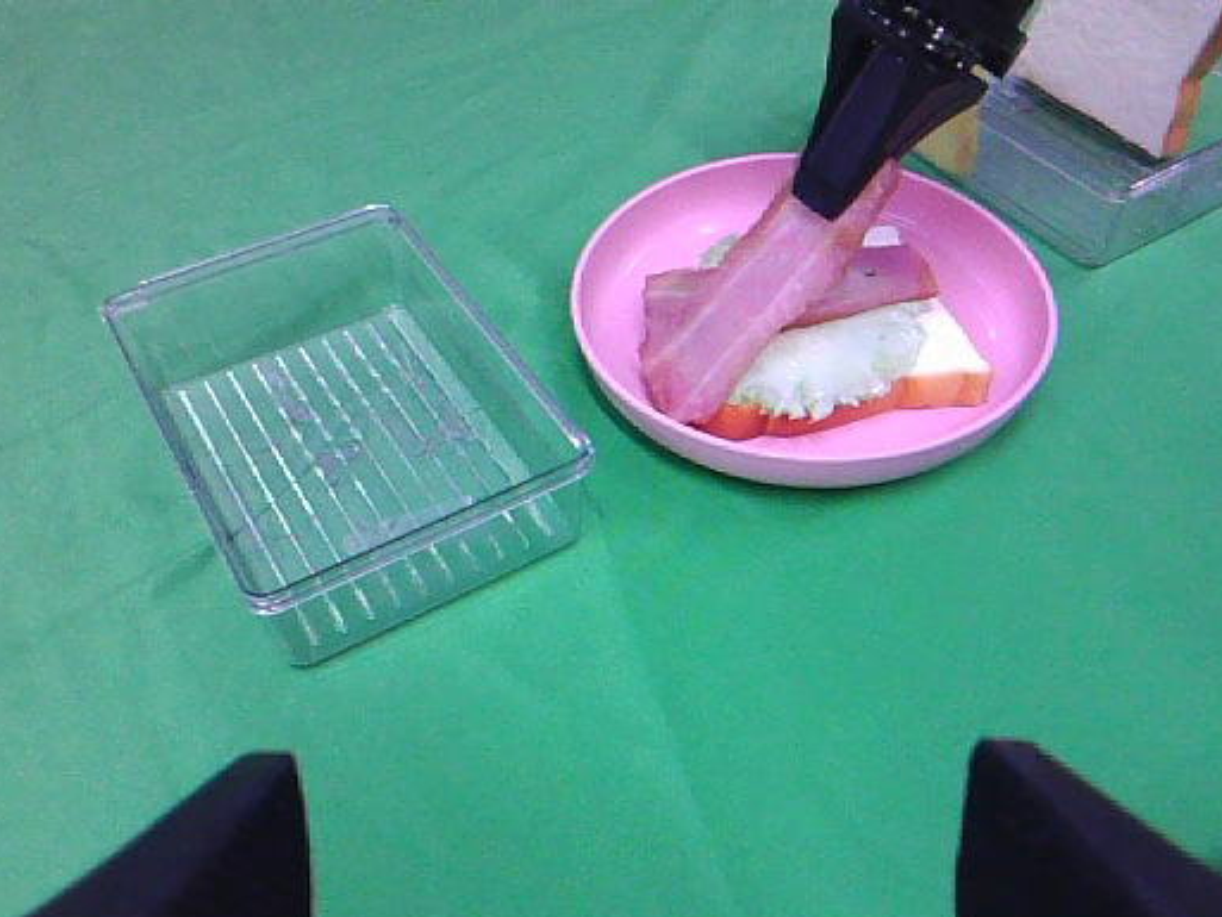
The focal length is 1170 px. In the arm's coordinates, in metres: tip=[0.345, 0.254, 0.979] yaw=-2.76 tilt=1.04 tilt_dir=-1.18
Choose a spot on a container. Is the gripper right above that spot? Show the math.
Container: at (377, 458)
Going straight down, the gripper lands: below the picture
Gap right in the picture ≈ -0.105 m
Gap up in the picture ≈ 0.281 m
Picture right, in the arm's axes = (cos(yaw), sin(yaw)) = (cos(-2.76), sin(-2.76)) = (-0.928, -0.372)
Picture up, in the arm's axes = (-sin(yaw), cos(yaw)) = (0.372, -0.928)
Move = gap right * picture right + gap up * picture up = -0.105 * (-0.928, -0.372) + 0.281 * (0.372, -0.928) = (0.202, -0.222) m
Target = tip + move = (0.345, 0.254) + (0.202, -0.222) = (0.547, 0.032) m
Distance to move = sqrt(0.202^2 + (-0.222)^2) = 0.300 m
Lined up (within 0.02 m)? 0.300 >= 0.02, so no
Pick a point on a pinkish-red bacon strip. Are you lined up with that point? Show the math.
Pinkish-red bacon strip: at (789, 260)
Going straight down, the gripper lands: below the picture
Gap right in the picture ≈ 0.066 m
Gap up in the picture ≈ 0.326 m
Picture right, in the arm's axes = (cos(yaw), sin(yaw)) = (cos(-2.76), sin(-2.76)) = (-0.928, -0.372)
Picture up, in the arm's axes = (-sin(yaw), cos(yaw)) = (0.372, -0.928)
Move = gap right * picture right + gap up * picture up = 0.066 * (-0.928, -0.372) + 0.326 * (0.372, -0.928) = (0.060, -0.327) m
Target = tip + move = (0.345, 0.254) + (0.060, -0.327) = (0.405, -0.073) m
Distance to move = sqrt(0.060^2 + (-0.327)^2) = 0.332 m
Lined up (within 0.02 m)? 0.332 >= 0.02, so no
